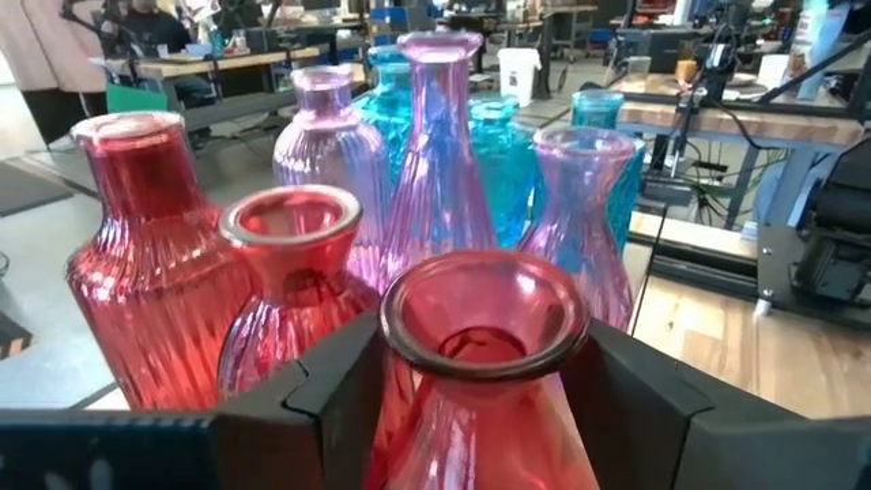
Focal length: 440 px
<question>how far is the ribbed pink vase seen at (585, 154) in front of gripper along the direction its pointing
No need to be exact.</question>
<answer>For the fingertips to be even with the ribbed pink vase seen at (585, 154), the arm must advance 0.07 meters.</answer>
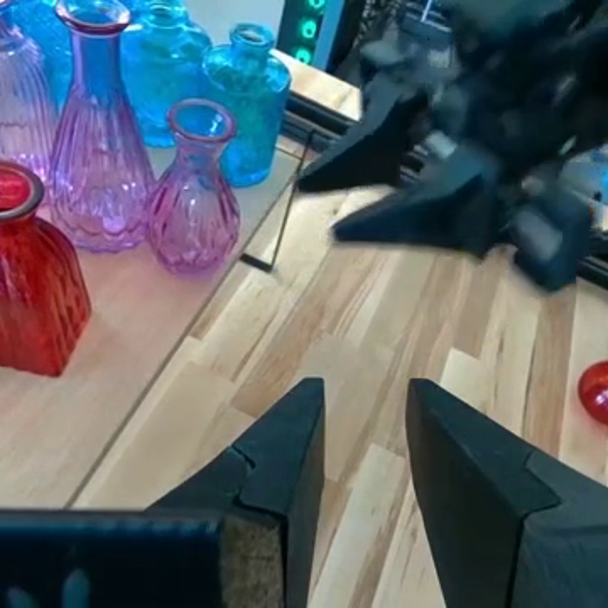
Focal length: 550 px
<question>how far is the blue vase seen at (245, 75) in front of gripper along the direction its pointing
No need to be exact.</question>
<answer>For the fingertips to be even with the blue vase seen at (245, 75), the arm must advance 0.30 meters.</answer>
